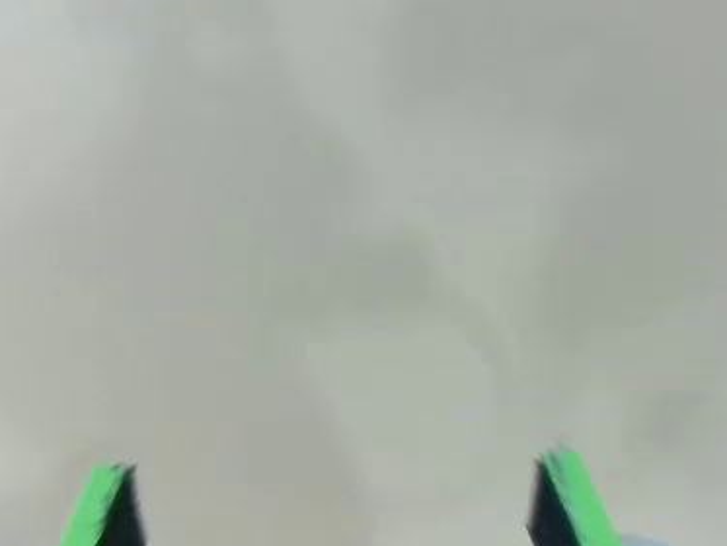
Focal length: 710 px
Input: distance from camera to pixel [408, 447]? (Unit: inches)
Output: 11
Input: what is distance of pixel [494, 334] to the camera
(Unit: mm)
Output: 287
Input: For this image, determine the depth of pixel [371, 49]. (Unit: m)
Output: 0.29
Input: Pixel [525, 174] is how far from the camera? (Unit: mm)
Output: 291
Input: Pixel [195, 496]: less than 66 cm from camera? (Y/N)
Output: Y
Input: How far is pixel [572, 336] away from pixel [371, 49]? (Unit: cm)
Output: 15
